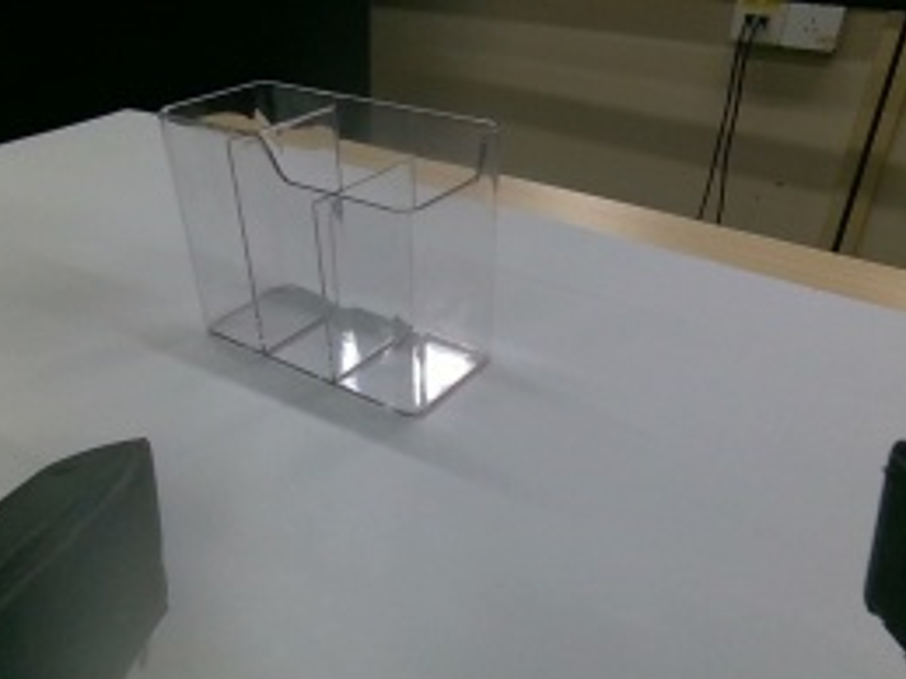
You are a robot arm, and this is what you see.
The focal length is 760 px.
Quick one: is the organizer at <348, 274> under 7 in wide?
Yep

